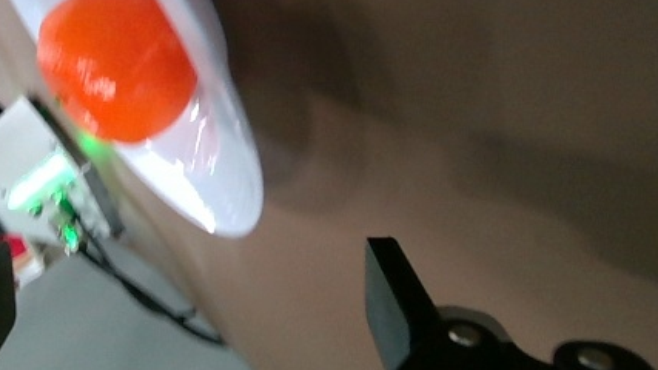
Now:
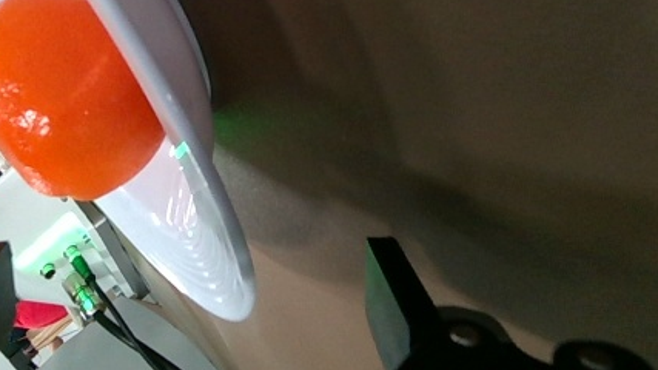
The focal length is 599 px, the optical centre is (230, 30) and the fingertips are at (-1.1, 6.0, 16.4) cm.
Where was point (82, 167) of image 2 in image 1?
[134, 121]
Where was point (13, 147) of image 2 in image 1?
[82, 107]
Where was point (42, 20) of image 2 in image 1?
[114, 9]
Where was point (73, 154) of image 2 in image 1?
[129, 112]
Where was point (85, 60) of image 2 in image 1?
[146, 40]
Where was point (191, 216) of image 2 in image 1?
[213, 160]
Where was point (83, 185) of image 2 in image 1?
[132, 134]
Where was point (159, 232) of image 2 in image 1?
[179, 172]
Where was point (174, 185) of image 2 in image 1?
[195, 136]
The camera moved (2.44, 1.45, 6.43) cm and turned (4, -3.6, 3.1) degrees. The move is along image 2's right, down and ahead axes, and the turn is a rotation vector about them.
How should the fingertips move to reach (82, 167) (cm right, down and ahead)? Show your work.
In image 1: (134, 121)
Lens distortion: small
Without the rotation = (134, 121) rotated by (-4, 3.6, -3.1) degrees = (177, 168)
Parallax in x = 177 − 82 = 95 px
Pixels from centre = 177 − 230 = -53 px
Depth = (focal length × move right − pixels from centre × move ahead) ÷ parallax = (599 × 2.44 − (-53) × 6.43) ÷ 95 = (1461.56 − (-340.79)) ÷ 95 = 1802.35 ÷ 95 = 19.0 cm
Right of the camera = (x − centre x) × depth ÷ focal length = (82 − 230) × 19.0 ÷ 599 = -4.7 cm
Down from the camera = (y − centre y) × depth ÷ focal length = (167 − 30) × 19.0 ÷ 599 = 4.3 cm
Offset = (right, down, depth) − fingertips = (-4.7, 4.3, 19.0) − (-1.1, 6.0, 16.4) = (-3.6, -1.7, 2.6) cm
Between the fingers? no
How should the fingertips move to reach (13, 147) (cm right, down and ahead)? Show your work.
In image 1: (82, 107)
Lens distortion: small
Without the rotation = (82, 107) rotated by (-4, 3.6, -3.1) degrees = (125, 156)
Parallax in x = 125 − 13 = 112 px
Pixels from centre = 125 − 230 = -105 px
Depth = (focal length × move right − pixels from centre × move ahead) ÷ parallax = (599 × 2.44 − (-105) × 6.43) ÷ 112 = (1461.56 − (-675.15)) ÷ 112 = 2136.71 ÷ 112 = 19.1 cm
Right of the camera = (x − centre x) × depth ÷ focal length = (13 − 230) × 19.1 ÷ 599 = -6.9 cm
Down from the camera = (y − centre y) × depth ÷ focal length = (147 − 30) × 19.1 ÷ 599 = 3.7 cm
Offset = (right, down, depth) − fingertips = (-6.9, 3.7, 19.1) − (-1.1, 6.0, 16.4) = (-5.8, -2.3, 2.7) cm
Between the fingers? no
